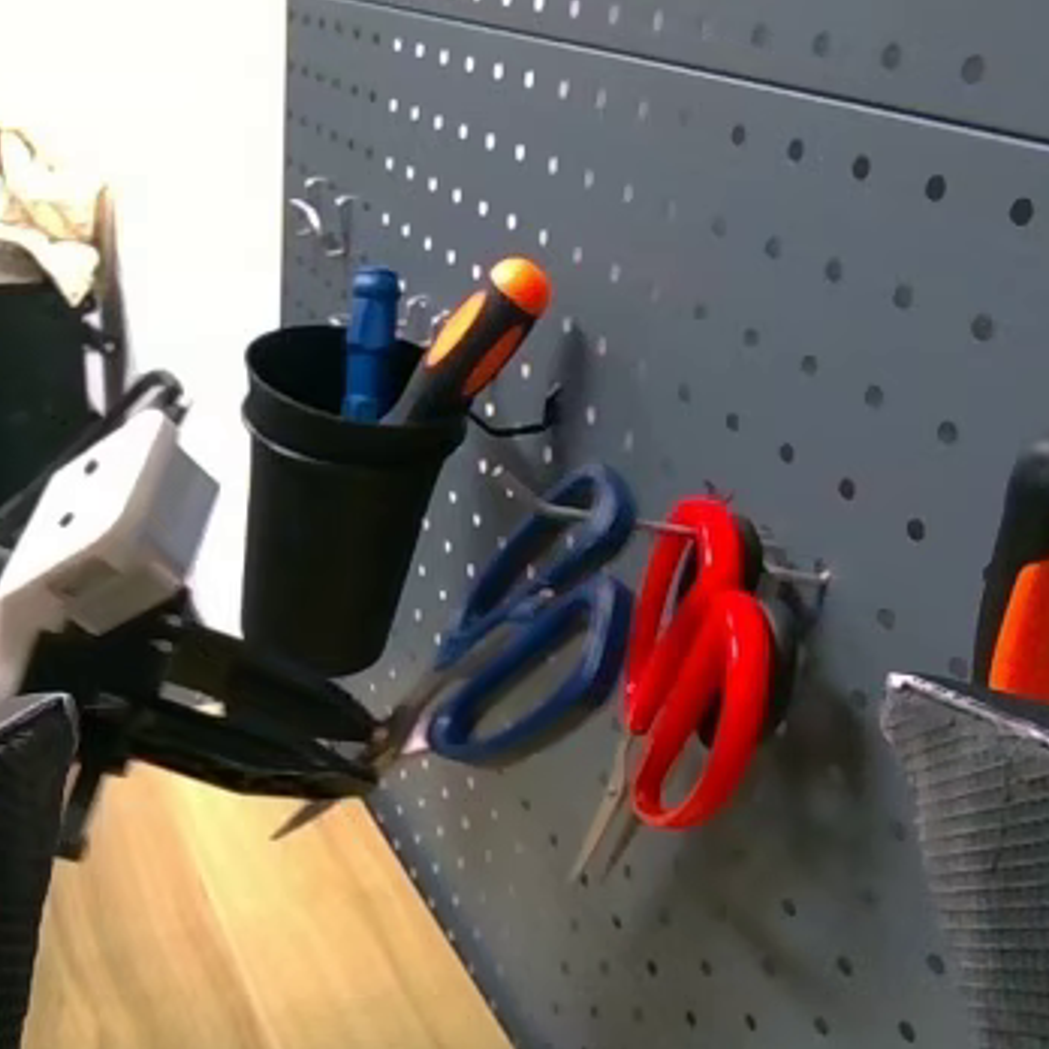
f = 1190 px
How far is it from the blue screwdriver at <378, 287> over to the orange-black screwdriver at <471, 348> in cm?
5.2 centimetres.
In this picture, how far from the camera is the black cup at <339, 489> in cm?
42.0 centimetres.
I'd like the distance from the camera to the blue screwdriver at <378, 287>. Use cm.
43.2 centimetres.
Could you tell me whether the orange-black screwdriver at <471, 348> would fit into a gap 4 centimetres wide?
Yes.
